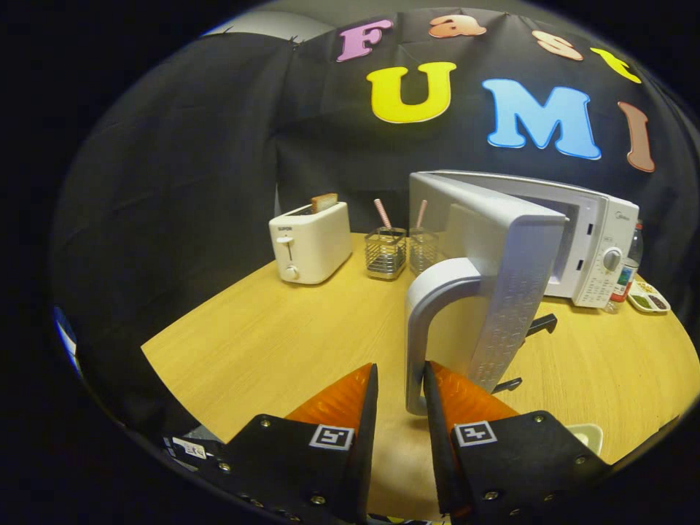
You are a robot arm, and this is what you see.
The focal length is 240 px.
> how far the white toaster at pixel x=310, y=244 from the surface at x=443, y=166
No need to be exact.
47 cm
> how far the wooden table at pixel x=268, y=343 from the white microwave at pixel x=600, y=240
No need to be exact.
57 cm
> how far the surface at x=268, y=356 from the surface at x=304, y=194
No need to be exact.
75 cm
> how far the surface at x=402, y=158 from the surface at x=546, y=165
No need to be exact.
44 cm
